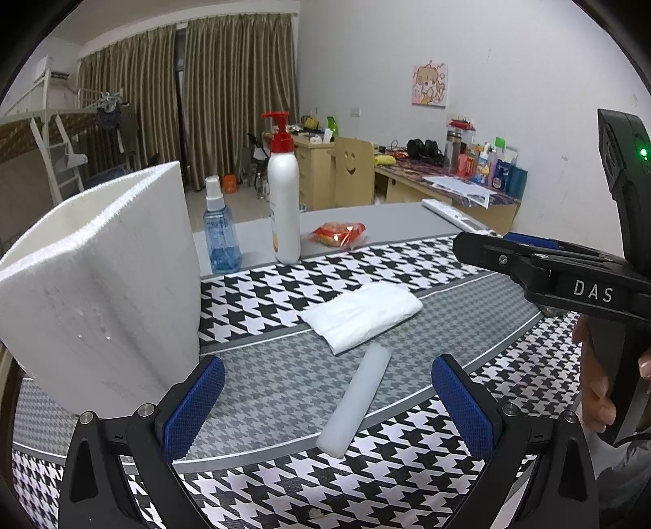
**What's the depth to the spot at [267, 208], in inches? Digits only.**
97.6

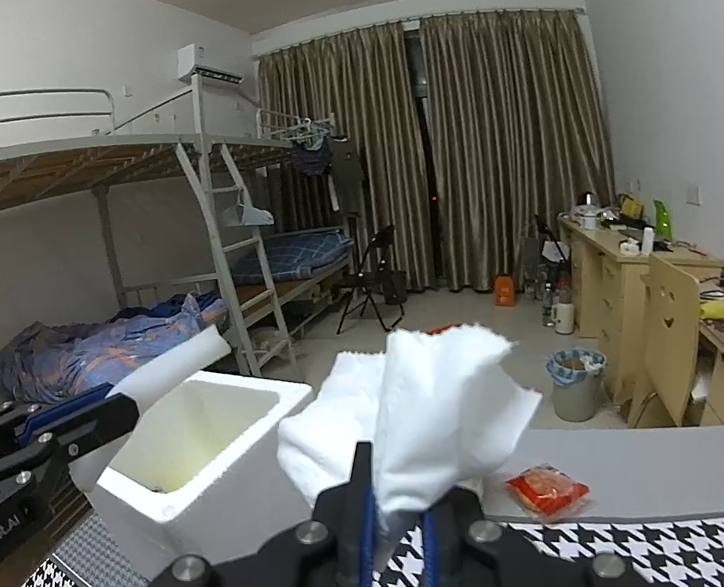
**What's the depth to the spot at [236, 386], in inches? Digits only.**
14.1

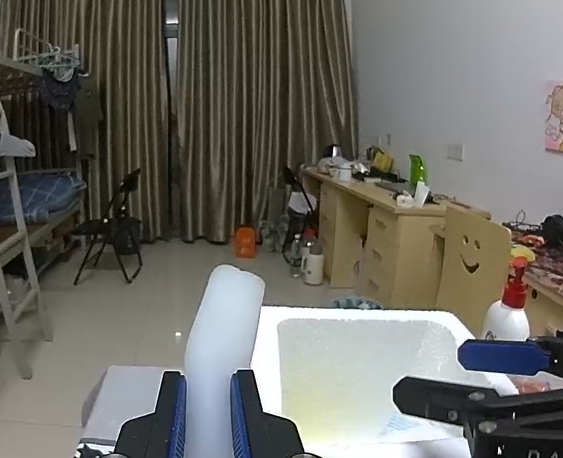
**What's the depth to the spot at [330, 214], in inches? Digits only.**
113.3

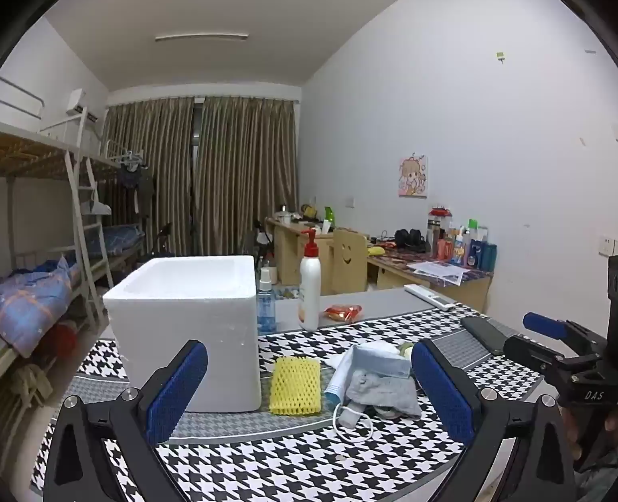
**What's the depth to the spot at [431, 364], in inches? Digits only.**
3.3

